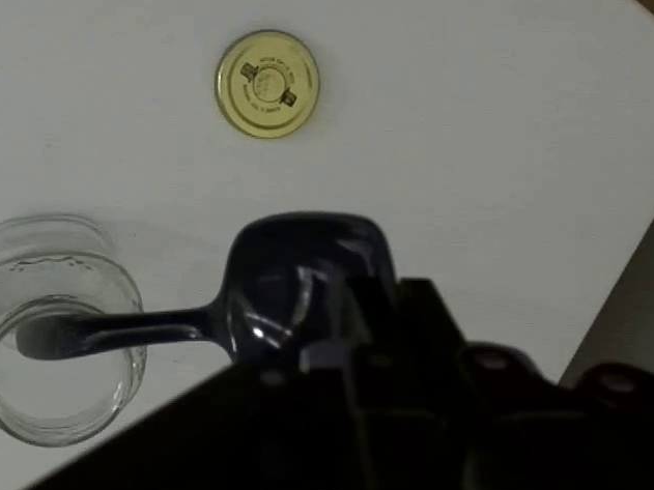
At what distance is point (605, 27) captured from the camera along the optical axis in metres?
0.563

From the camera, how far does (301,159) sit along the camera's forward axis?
19.56 inches

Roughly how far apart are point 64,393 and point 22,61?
0.213 m

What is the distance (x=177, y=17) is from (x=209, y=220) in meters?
0.126

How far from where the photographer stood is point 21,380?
0.301 meters

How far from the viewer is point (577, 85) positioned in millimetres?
565

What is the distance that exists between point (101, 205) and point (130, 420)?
0.470ft

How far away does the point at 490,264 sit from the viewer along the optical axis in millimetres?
569

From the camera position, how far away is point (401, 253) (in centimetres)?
54.0

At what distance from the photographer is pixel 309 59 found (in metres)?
0.479

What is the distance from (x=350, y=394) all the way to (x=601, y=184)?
0.520 m

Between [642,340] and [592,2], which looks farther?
[642,340]

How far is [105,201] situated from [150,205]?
0.028 metres

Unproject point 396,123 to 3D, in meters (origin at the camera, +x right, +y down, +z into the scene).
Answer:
(0.046, -0.082, 0.517)

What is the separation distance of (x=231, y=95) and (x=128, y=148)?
0.071 meters

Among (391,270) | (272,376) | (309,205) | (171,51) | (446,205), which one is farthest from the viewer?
(446,205)

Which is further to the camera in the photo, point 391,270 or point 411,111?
point 411,111

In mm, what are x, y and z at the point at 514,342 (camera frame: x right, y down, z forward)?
(141, 74, 592)

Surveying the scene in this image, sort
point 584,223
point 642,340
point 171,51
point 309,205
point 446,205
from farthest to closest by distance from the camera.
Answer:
1. point 642,340
2. point 584,223
3. point 446,205
4. point 309,205
5. point 171,51

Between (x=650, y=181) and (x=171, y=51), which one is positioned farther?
(x=650, y=181)

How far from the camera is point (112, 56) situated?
1.447 feet

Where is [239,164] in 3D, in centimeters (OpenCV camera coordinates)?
(-5.6, -5.2, 48.2)

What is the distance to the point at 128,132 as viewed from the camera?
1.485ft
